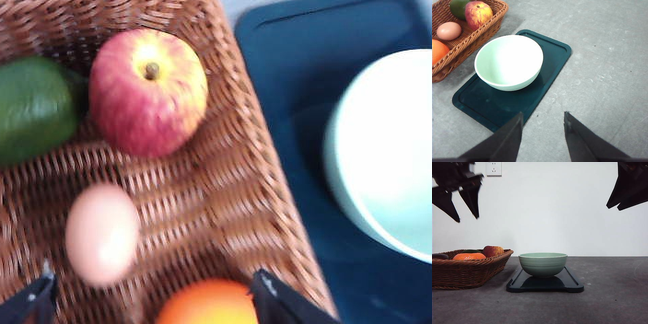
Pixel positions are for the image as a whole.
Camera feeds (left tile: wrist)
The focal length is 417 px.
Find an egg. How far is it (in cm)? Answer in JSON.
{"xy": [102, 234], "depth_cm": 24.0}
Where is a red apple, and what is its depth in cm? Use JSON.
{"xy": [147, 90], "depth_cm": 22.3}
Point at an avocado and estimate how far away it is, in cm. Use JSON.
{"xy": [16, 109], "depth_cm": 22.9}
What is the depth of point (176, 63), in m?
0.233
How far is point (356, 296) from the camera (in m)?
0.300
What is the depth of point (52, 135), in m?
0.247
